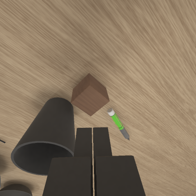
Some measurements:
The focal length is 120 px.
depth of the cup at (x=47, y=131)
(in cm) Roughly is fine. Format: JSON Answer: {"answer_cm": 15}
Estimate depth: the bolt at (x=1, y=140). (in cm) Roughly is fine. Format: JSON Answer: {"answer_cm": 27}
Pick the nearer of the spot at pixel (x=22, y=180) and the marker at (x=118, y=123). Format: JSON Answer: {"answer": "marker at (x=118, y=123)"}
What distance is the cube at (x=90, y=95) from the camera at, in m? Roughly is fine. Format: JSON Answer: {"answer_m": 0.18}
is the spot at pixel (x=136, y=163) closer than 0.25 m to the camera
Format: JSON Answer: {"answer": false}
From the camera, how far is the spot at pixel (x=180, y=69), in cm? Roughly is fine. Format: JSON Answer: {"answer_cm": 21}
